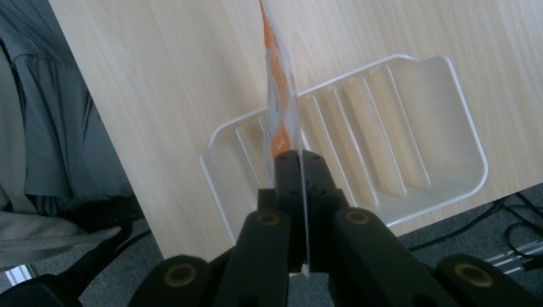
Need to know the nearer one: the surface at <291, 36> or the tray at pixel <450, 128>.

The tray at pixel <450, 128>

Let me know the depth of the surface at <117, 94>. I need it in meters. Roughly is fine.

0.33 meters

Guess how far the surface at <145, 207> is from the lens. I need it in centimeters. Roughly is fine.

35 centimeters

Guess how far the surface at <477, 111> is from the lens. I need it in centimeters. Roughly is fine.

33 centimeters

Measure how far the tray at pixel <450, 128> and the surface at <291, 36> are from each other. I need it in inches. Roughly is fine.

8 inches

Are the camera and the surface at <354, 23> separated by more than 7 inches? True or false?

True

